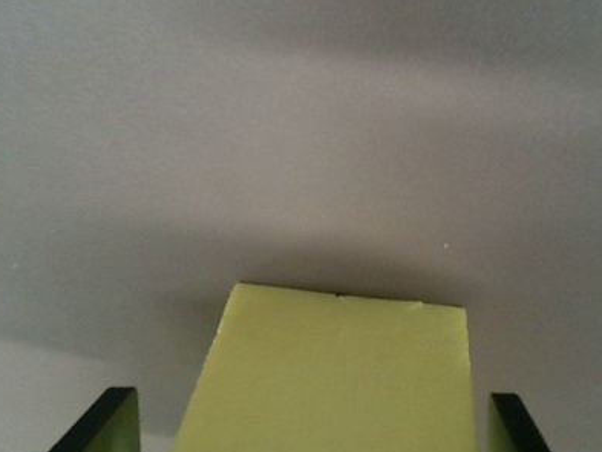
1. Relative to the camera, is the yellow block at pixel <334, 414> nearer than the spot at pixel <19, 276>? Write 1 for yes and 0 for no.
1
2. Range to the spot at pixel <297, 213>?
5.8 inches
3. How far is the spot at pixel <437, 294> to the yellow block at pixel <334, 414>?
1.8 inches
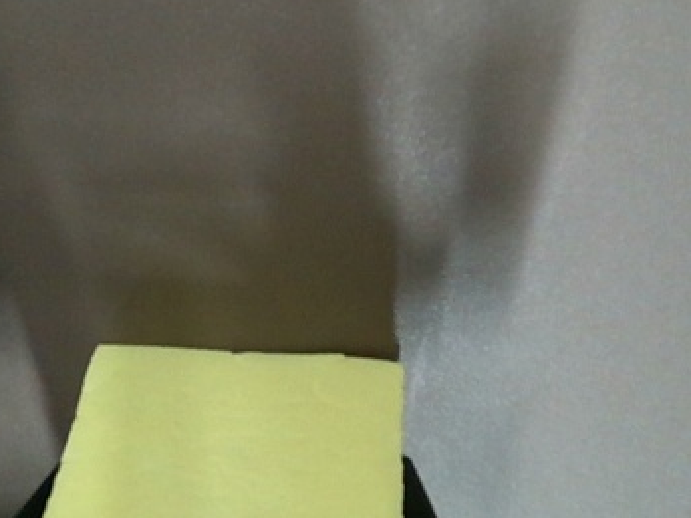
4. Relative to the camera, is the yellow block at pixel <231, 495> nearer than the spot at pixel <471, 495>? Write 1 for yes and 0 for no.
1
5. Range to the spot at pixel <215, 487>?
4.9 inches
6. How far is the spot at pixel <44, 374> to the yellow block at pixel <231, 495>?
2.2 inches
